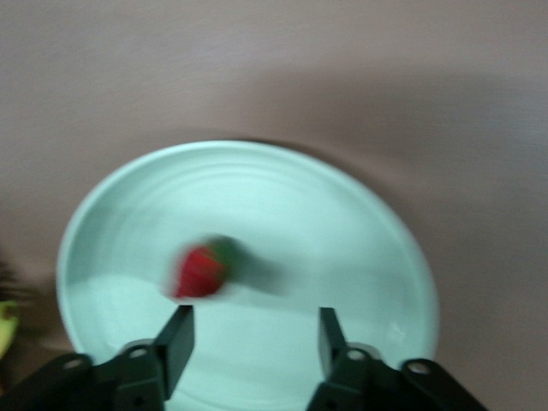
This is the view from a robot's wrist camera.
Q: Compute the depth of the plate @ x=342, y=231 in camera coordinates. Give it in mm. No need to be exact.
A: 171 millimetres.
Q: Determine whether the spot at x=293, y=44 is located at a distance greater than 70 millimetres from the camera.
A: Yes.
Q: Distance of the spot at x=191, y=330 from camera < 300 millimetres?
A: Yes.
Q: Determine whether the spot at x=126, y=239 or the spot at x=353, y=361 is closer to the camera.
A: The spot at x=353, y=361.
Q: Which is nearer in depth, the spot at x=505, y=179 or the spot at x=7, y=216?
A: The spot at x=505, y=179.
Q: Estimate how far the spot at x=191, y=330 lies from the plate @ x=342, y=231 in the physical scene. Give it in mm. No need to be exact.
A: 88 millimetres.
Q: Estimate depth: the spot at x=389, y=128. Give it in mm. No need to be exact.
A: 160 millimetres.
